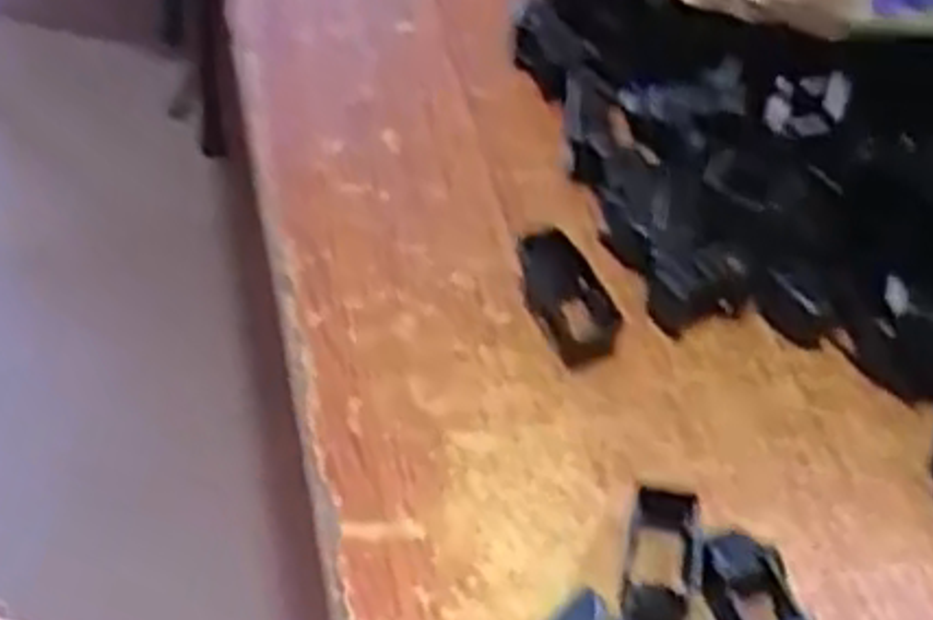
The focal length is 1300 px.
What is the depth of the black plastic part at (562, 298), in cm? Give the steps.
Endpoints: (525, 234), (604, 359)
Real size ≈ 5.4 cm
Size in pixels = √((604 − 525)² + (359 − 234)²) = 148 px
Depth = focal length × real size ÷ size in pixels = 1300 × 5.4 ÷ 148 = 47.4 cm
